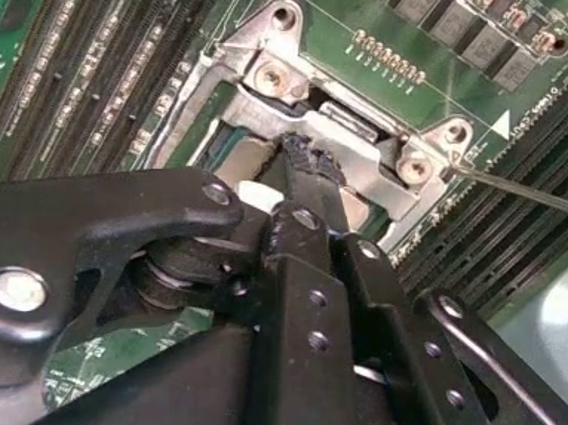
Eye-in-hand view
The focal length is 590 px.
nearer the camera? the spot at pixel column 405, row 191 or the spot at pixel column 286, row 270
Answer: the spot at pixel column 286, row 270
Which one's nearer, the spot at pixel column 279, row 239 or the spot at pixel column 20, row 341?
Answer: the spot at pixel column 20, row 341
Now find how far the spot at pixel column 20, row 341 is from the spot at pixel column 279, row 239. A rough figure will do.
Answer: approx. 55 mm
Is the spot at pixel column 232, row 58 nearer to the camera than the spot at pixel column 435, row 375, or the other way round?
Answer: the spot at pixel column 435, row 375
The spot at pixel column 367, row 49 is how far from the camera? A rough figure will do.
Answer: approx. 146 mm
